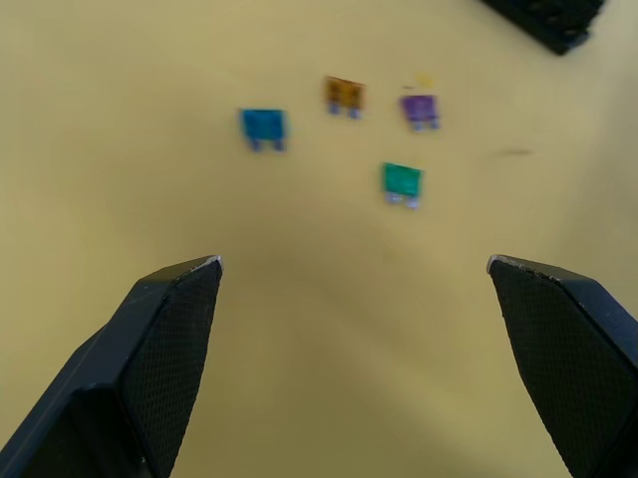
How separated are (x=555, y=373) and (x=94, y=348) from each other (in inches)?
3.21

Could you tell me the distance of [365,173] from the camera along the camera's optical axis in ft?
0.597

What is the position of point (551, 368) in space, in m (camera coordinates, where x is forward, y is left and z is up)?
(0.075, -0.045, -0.026)

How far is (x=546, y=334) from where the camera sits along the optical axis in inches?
3.02

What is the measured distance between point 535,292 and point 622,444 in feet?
0.098

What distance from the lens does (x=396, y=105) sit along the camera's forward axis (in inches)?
7.98

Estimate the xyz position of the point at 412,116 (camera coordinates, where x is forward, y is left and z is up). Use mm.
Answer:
(203, -49, 63)

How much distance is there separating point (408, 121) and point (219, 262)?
0.454 ft

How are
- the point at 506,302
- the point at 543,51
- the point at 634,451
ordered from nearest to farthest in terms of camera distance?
1. the point at 634,451
2. the point at 506,302
3. the point at 543,51

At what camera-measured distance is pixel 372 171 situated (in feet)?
0.602

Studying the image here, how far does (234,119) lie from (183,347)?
12.7 cm

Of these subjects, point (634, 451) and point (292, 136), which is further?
point (292, 136)

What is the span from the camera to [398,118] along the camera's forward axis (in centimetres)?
20.0

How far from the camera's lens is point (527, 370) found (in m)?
0.085

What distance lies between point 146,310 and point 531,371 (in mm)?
78

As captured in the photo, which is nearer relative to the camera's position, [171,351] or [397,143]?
[171,351]

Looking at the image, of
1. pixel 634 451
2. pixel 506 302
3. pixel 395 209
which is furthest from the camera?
pixel 395 209

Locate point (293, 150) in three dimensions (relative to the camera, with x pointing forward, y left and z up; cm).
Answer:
(17.8, 1.1, 3.9)

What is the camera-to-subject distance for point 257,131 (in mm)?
171

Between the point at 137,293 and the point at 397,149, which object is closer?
the point at 137,293

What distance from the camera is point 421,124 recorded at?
0.663ft

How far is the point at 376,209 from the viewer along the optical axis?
6.88 inches
